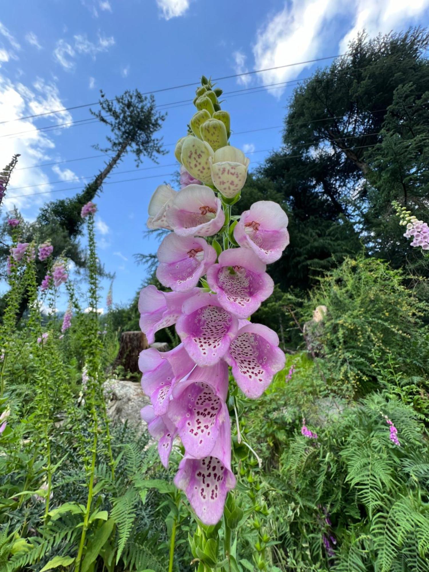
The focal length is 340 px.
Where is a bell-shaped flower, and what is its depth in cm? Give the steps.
Position in the image: (208, 478)
Endpoints: (198, 517), (227, 415)
Span in the image = √((227 - 198)² + (517 - 415)²) = 106 px
Real span ≈ 5.0 cm
Depth = focal length · real span / span in the image = 340 · 5.0 / 106 = 16.0 cm
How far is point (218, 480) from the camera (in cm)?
16.0
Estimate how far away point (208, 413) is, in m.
0.17
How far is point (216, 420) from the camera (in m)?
0.16
